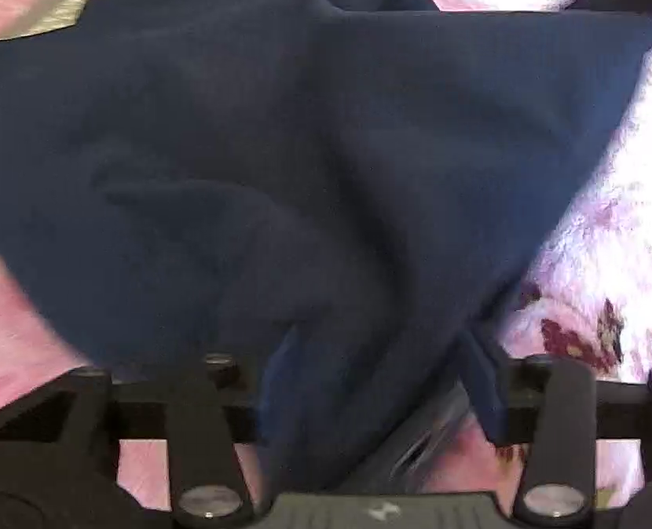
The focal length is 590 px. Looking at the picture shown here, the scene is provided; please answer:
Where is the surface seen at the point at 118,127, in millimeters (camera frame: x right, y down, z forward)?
(-110, -69, 289)

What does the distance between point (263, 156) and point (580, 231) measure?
0.214 m

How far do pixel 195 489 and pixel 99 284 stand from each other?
21.2 cm

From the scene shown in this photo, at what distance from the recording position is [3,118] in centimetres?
28.2

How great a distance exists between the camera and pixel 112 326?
254mm

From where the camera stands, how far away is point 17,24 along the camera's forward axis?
33.7 centimetres

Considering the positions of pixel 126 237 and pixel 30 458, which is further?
pixel 126 237

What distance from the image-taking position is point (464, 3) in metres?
0.447

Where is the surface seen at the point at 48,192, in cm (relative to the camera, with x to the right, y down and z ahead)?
(-14.0, -3.2, 27.0)

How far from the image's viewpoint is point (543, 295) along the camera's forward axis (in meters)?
0.331

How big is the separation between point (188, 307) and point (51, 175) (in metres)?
0.103

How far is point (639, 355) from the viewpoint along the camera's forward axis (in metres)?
0.324

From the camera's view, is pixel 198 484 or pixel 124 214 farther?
pixel 124 214

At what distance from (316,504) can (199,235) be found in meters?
0.211

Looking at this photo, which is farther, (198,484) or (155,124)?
(155,124)

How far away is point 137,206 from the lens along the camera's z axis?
26.7 cm

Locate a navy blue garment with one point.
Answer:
(253, 97)

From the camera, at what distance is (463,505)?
0.062 meters
